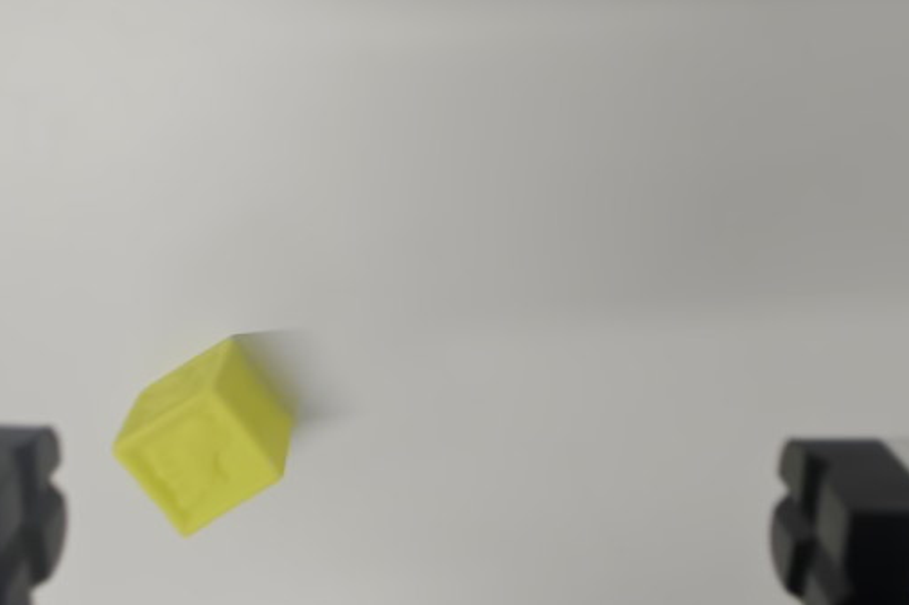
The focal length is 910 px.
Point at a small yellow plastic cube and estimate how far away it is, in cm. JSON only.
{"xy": [203, 437], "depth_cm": 39.9}
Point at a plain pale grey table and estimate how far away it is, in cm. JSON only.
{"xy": [557, 140], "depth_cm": 42.0}
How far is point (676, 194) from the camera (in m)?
0.429
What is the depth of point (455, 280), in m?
0.436
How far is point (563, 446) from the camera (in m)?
0.462
